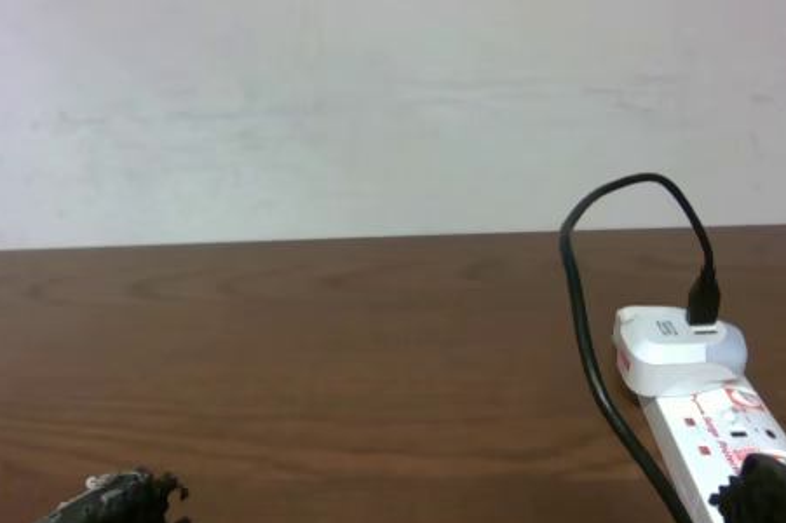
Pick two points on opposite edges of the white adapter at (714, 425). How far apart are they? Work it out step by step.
Physical size ≈ 6.8 cm
Endpoints: (661, 452), (763, 402)
Size in the image = √((763 − 661)² + (452 − 402)²) = 114 px
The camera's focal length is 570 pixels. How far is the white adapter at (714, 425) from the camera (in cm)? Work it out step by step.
Depth = focal length × physical size ÷ size in the image = 570 × 6.8 ÷ 114 = 34.0 cm
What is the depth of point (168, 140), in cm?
58.9
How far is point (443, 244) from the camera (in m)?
0.596
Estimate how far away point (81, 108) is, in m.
0.578
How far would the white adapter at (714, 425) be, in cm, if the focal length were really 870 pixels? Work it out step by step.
Depth = focal length × physical size ÷ size in the image = 870 × 6.8 ÷ 114 = 51.9 cm
